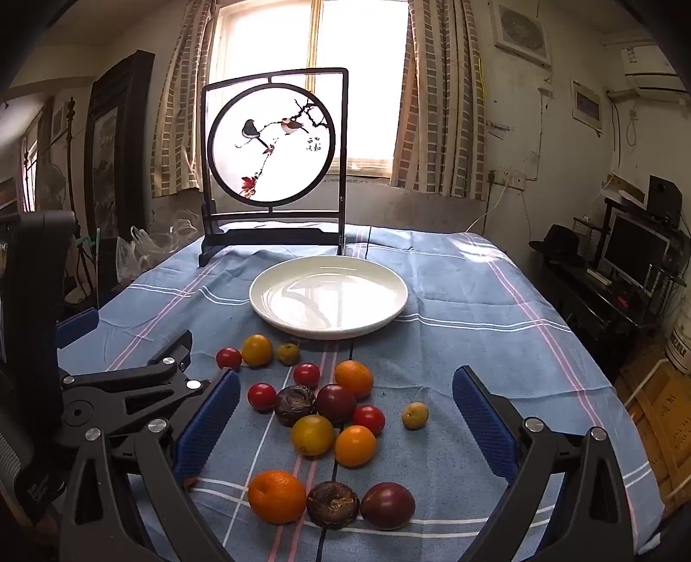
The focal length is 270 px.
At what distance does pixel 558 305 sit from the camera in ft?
3.153

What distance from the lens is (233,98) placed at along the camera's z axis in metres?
0.440

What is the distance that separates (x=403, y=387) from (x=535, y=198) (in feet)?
4.517

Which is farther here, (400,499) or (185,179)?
(185,179)

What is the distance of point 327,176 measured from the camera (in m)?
1.194

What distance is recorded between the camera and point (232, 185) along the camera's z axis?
1.802 ft

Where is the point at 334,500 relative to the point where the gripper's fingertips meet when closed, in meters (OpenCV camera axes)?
(-0.011, 0.119, 0.027)

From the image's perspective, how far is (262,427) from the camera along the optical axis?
233 millimetres

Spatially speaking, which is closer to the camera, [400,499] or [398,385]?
[400,499]

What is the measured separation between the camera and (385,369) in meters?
0.309

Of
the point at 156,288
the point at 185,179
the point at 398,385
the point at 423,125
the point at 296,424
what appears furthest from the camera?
the point at 185,179

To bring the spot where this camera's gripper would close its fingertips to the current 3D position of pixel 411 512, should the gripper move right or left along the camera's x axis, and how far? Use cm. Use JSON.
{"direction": "right", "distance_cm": 4.5}

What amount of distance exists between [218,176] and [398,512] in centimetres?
67.8

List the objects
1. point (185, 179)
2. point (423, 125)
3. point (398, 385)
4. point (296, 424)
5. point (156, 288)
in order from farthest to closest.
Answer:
point (185, 179)
point (423, 125)
point (156, 288)
point (398, 385)
point (296, 424)

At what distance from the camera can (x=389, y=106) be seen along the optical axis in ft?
3.399

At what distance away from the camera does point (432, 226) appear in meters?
1.254

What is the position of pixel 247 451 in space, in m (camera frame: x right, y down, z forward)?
(-0.093, 0.146, 0.205)

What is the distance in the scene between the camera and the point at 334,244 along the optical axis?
62.6 centimetres

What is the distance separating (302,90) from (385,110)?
788 millimetres

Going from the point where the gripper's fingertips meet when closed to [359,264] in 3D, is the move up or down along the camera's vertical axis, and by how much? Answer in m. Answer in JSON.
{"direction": "up", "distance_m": 0.096}

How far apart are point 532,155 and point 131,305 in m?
1.670

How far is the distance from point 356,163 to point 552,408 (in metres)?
1.236

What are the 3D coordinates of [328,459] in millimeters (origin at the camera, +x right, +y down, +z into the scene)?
(-17, 149, 207)

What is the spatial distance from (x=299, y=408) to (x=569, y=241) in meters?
1.338

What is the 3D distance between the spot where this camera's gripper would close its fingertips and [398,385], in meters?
0.183

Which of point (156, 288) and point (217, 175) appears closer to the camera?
point (156, 288)

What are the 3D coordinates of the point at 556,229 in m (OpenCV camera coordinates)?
(1.006, -0.311, 0.963)
